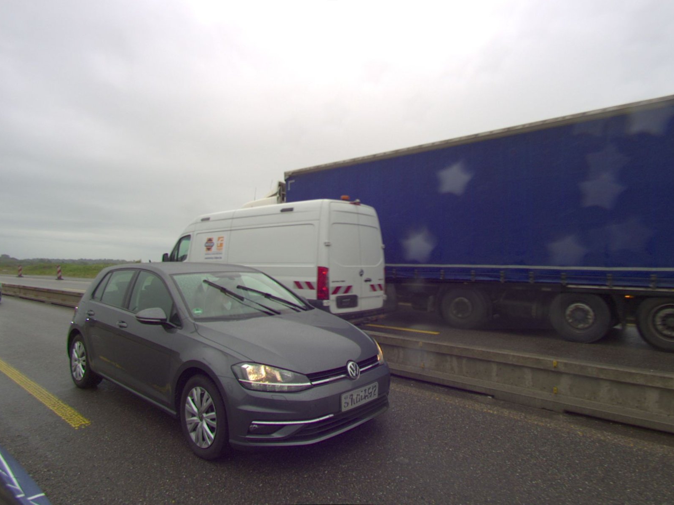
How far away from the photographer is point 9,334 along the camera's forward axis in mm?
8413

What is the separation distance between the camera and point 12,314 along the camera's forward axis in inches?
460

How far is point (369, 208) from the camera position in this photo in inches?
269

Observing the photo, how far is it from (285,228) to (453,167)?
151 inches

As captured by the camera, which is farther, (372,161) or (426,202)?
(372,161)

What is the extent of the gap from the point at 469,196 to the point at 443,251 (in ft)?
7.93

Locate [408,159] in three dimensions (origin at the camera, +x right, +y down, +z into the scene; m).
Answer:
(1.65, -2.10, 9.72)

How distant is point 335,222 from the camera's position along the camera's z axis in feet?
23.7

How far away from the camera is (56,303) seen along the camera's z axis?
14.3 m

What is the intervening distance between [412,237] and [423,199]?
665mm

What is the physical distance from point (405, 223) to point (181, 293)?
3.44m

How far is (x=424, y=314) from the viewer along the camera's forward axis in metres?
6.29

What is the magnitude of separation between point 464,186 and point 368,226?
3160mm

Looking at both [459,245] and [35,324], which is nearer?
[459,245]

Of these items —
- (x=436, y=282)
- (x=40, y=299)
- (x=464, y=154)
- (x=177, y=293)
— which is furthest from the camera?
(x=40, y=299)

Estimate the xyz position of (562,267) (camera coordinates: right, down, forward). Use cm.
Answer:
(409, 27, 763)

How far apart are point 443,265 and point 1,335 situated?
8627 mm

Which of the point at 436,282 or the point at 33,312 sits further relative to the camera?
the point at 33,312

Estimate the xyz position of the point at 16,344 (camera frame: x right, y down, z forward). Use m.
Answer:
(-5.62, 1.57, 7.36)

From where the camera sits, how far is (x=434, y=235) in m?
6.56

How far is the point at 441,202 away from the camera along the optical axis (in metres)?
6.92

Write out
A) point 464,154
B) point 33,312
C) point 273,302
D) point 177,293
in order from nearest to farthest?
point 177,293 < point 273,302 < point 464,154 < point 33,312

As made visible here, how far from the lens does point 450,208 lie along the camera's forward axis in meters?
7.22
